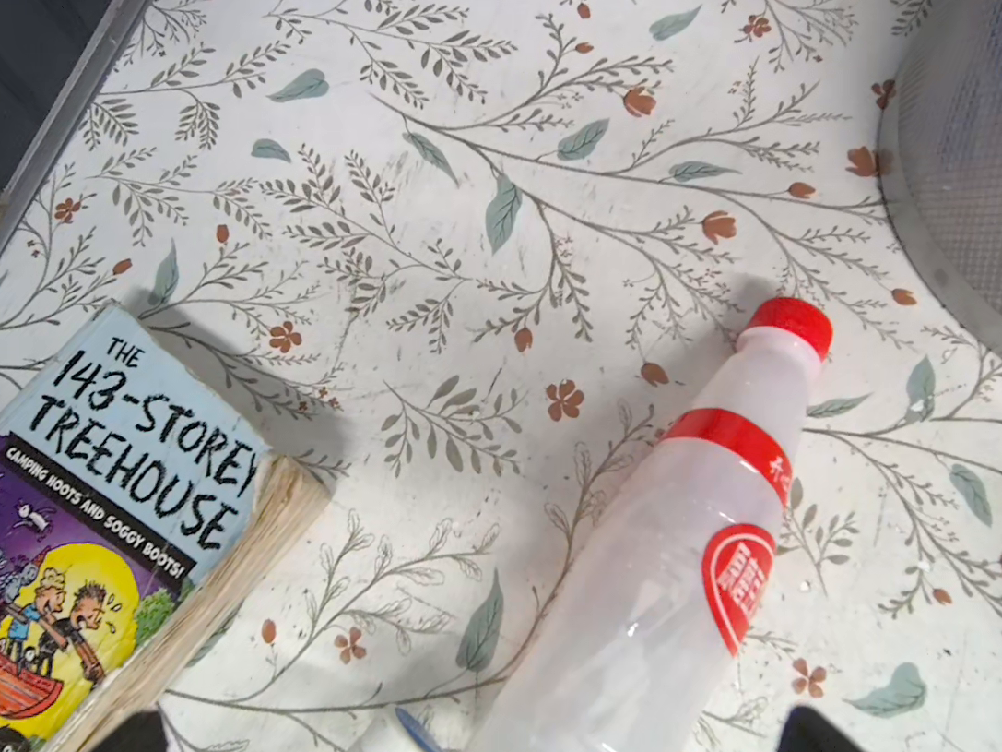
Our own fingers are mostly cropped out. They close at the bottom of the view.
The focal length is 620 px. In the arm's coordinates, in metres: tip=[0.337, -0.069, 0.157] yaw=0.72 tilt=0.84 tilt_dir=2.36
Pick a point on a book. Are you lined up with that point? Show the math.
Book: pixel (53, 581)
Going straight down, the gripper lands at: (487, 702)
Offset right in the picture ≈ -0.159 m
Offset up in the picture ≈ 0.037 m
Picture right, in the arm's axes = (cos(yaw), sin(yaw)) = (cos(0.72), sin(0.72)) = (0.752, 0.659)
Picture up, in the arm's axes = (-sin(yaw), cos(yaw)) = (-0.659, 0.752)
Move = offset right × picture right + offset up × picture up = -0.159 × (0.752, 0.659) + 0.037 × (-0.659, 0.752) = (-0.144, -0.077) m
Goal = tip + move = (0.337, -0.069) + (-0.144, -0.077) = (0.193, -0.146) m
Length of the move = √((-0.144)² + (-0.077)²) = 0.163 m
Lined up (within 0.02 m)? 0.163 ≥ 0.02, so no
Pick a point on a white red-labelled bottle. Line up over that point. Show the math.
White red-labelled bottle: pixel (574, 750)
Going straight down, the gripper lands at: (487, 702)
Offset right in the picture ≈ 0.025 m
Offset up in the picture ≈ -0.011 m
Picture right, in the arm's axes = (cos(yaw), sin(yaw)) = (cos(0.72), sin(0.72)) = (0.752, 0.659)
Picture up, in the arm's axes = (-sin(yaw), cos(yaw)) = (-0.659, 0.752)
Move = offset right × picture right + offset up × picture up = 0.025 × (0.752, 0.659) + (-0.011) × (-0.659, 0.752) = (0.026, 0.008) m
Goal = tip + move = (0.337, -0.069) + (0.026, 0.008) = (0.363, -0.061) m
Length of the move = √(0.026² + 0.008²) = 0.027 m
Lined up before moving (within 0.02 m)? 0.027 ≥ 0.02, so no
